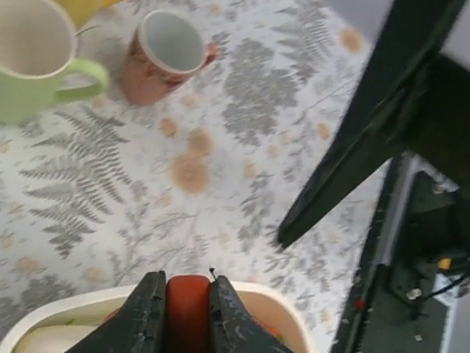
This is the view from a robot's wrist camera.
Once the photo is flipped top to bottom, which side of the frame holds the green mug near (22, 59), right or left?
Left.
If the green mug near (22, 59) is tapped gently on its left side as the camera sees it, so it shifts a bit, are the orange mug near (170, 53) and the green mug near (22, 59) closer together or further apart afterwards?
Closer together.
